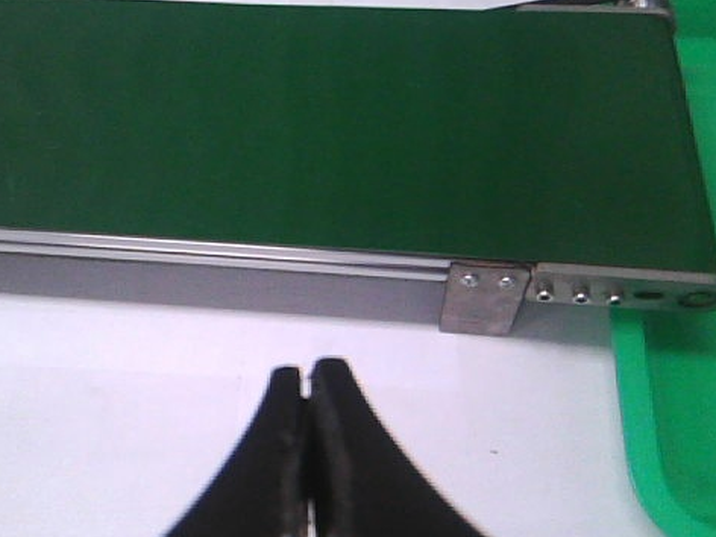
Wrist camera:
How much approach distance remains between the fingertips and the metal bracket at (484, 290)?
0.199 metres.
Are you pointing at the metal bracket at (484, 290) closely enough that the miss is under 0.04 metres?
No.
